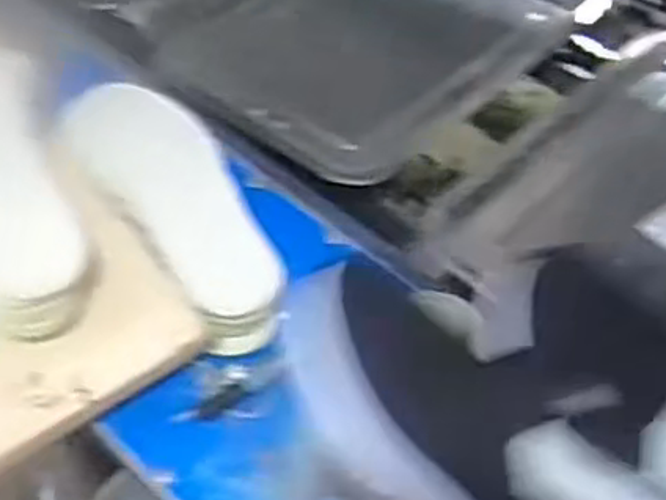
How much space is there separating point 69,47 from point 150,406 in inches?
15.50

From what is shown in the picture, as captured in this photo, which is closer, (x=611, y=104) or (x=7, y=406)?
(x=7, y=406)

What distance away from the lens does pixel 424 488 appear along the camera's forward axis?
446 mm

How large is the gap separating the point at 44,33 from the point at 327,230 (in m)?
0.36

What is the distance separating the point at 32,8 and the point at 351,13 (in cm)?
30.3

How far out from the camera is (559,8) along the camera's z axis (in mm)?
923

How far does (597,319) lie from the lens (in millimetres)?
574

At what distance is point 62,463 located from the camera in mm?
1272

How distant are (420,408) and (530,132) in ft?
1.03

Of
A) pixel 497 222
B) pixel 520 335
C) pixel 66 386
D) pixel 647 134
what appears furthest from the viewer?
pixel 647 134

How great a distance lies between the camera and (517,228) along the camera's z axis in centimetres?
76.4

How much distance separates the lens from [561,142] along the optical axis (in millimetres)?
835

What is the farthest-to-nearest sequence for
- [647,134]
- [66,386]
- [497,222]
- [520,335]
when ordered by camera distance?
1. [647,134]
2. [497,222]
3. [66,386]
4. [520,335]

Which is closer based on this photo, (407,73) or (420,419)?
(420,419)

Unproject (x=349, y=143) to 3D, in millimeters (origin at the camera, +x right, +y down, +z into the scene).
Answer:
(13, -85, 794)

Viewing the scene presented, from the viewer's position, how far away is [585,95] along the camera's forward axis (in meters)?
0.85

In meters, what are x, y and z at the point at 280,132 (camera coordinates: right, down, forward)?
(-0.043, -0.096, 0.810)

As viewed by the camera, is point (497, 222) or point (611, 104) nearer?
point (497, 222)

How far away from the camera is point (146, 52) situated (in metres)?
0.92

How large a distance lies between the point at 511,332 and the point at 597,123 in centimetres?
34.5

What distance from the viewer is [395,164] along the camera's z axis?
765mm

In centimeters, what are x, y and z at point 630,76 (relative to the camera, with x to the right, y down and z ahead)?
(25.9, -15.1, 87.8)

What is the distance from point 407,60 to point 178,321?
36.4 cm
